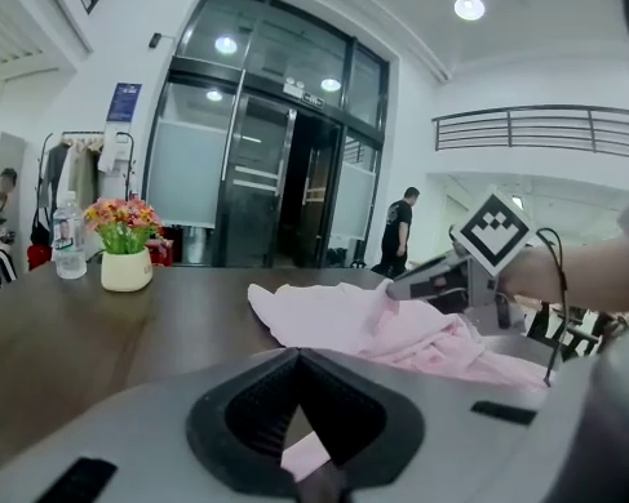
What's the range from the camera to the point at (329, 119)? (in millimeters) Maybe 2643 millimeters.
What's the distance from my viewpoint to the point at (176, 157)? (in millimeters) Estimated at 1843 millimeters.
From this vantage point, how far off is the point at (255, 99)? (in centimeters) That's 208.1 centimeters.
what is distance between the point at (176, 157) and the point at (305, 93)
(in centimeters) Approximately 194.1 centimeters.
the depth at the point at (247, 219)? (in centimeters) It's about 244.4 centimeters away.
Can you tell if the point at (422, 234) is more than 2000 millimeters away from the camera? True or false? true
